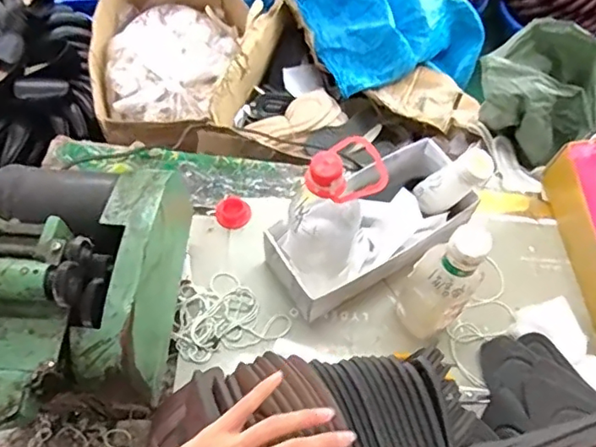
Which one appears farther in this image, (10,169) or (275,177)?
(275,177)

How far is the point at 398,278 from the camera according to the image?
0.787 metres

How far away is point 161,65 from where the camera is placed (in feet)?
4.463

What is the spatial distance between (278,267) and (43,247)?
291 millimetres

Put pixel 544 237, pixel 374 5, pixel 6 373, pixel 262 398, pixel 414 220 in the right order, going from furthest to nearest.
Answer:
pixel 374 5
pixel 544 237
pixel 414 220
pixel 6 373
pixel 262 398

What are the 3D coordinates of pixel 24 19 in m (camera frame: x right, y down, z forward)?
(-0.715, -0.525, 1.470)

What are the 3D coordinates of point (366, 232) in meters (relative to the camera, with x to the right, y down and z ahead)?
(0.092, 0.015, 0.752)

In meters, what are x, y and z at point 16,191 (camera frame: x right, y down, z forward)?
(-0.313, -0.034, 0.606)

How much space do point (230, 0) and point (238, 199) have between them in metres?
0.840

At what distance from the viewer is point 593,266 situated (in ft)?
2.590

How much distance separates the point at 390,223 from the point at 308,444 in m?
0.410

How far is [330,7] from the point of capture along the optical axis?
1.458m

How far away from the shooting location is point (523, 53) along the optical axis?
111.9 centimetres

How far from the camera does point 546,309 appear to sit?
736 mm

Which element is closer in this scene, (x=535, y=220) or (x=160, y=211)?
(x=160, y=211)

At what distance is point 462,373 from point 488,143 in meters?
0.628

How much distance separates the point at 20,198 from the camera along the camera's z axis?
602 millimetres

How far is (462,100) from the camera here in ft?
4.595

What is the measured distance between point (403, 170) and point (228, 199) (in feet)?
0.849

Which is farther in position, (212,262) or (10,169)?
(212,262)

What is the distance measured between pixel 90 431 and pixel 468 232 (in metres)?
0.503

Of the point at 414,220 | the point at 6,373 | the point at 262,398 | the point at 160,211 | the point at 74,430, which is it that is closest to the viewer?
the point at 262,398

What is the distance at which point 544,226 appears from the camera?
0.832 meters
